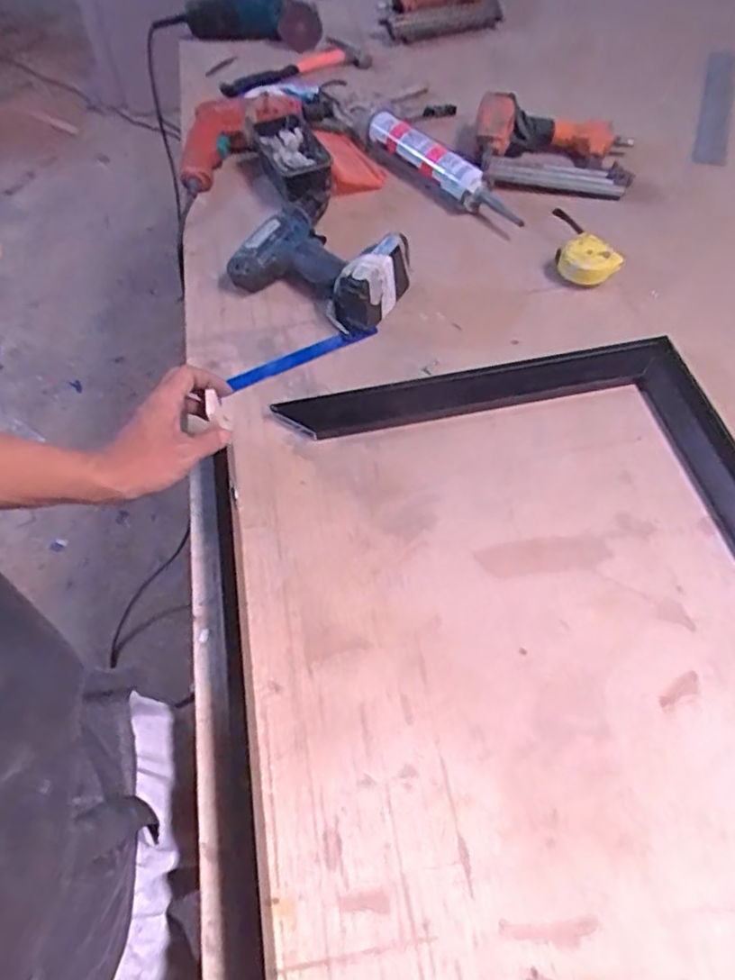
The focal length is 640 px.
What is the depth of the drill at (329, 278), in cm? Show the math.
Opposite edges: (252, 233), (402, 296)
True span ≈ 20.5 cm
Span in the image = sqrt((402 - 252)^2 + (296 - 233)^2) = 163 px
Distance from the camera = focal length * true span / span in the image = 640 * 20.5 / 163 = 80.5 cm
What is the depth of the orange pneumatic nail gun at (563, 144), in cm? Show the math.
Opposite edges: (474, 124), (631, 145)
True span ≈ 23.0 cm
Span in the image = sqrt((631 - 474)^2 + (145 - 124)^2) = 158 px
Distance from the camera = focal length * true span / span in the image = 640 * 23.0 / 158 = 93.2 cm
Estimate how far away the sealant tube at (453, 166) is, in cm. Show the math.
Opposite edges: (370, 117), (524, 225)
True span ≈ 26.8 cm
Span in the image = sqrt((524 - 370)^2 + (225 - 117)^2) = 188 px
Distance from the camera = focal length * true span / span in the image = 640 * 26.8 / 188 = 91.2 cm
